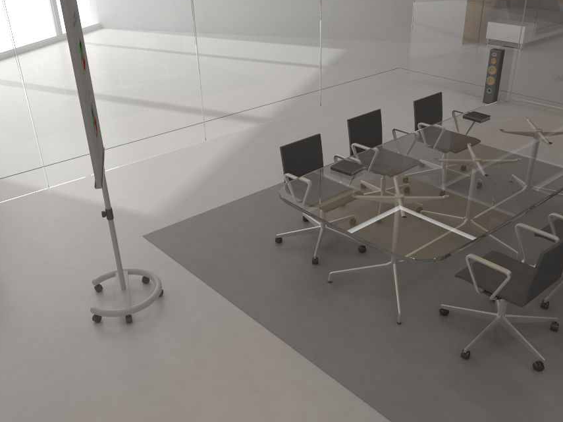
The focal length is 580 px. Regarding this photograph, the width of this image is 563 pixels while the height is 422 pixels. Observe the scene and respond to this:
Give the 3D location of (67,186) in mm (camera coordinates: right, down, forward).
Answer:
(-2139, -243, 5859)

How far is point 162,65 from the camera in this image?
6.20m

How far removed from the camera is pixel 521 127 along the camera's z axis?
16.2 feet

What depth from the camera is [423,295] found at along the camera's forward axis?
4.07 metres

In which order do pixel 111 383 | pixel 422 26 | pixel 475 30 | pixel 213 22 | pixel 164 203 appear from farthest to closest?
pixel 422 26 > pixel 475 30 > pixel 213 22 > pixel 164 203 > pixel 111 383

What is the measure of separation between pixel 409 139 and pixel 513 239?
1162mm

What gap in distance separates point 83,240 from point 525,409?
3550 millimetres

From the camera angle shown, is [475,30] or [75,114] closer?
[75,114]

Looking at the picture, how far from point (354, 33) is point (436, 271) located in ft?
15.0

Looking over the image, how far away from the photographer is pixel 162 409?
321cm

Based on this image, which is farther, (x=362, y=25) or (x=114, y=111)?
(x=362, y=25)

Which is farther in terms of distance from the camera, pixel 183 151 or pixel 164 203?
pixel 183 151

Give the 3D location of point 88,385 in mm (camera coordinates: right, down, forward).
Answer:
(-1123, 1016, 3390)

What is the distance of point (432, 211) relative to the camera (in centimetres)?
364

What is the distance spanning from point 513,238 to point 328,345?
2024 mm

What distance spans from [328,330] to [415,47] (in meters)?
6.12

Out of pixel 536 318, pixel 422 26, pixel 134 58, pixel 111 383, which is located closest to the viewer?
pixel 111 383

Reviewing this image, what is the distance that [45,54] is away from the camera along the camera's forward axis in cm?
539

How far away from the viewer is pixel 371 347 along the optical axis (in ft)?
11.8

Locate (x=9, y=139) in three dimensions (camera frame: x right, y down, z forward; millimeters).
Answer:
(-2517, -658, 5437)

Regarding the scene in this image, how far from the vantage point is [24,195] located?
5.70 meters

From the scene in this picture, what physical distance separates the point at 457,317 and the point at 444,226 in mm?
743

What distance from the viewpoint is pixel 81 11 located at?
548cm
